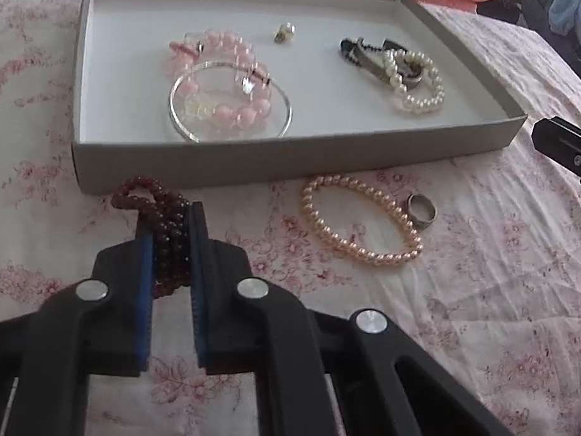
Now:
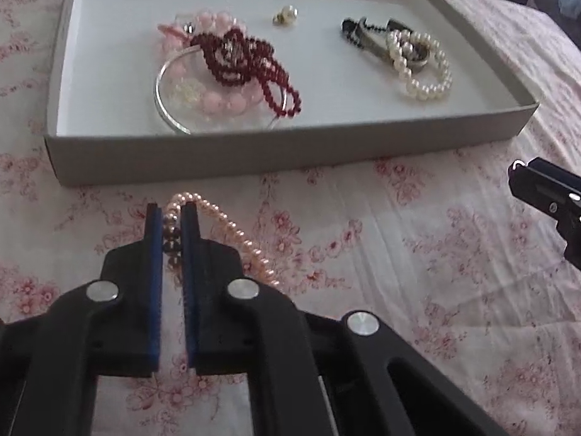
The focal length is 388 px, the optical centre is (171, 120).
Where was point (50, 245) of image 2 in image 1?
[72, 248]
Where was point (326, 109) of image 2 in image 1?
[327, 122]
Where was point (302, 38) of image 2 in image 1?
[303, 56]
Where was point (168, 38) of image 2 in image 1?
[179, 55]
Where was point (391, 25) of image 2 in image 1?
[387, 45]
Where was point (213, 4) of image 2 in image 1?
[218, 23]
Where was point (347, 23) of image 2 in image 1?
[345, 43]
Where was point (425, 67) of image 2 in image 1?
[420, 83]
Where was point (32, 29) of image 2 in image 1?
[46, 44]
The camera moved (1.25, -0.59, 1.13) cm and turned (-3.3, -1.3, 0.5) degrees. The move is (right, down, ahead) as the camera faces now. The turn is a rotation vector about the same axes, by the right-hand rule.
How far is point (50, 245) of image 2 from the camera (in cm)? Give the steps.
Match in image 1: (72, 248)
Lens distortion: too large to triangulate
Estimated depth ~ 15.4 cm
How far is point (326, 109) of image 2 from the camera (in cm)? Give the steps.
Match in image 1: (327, 122)
Lens distortion: too large to triangulate
Estimated depth ~ 21.8 cm
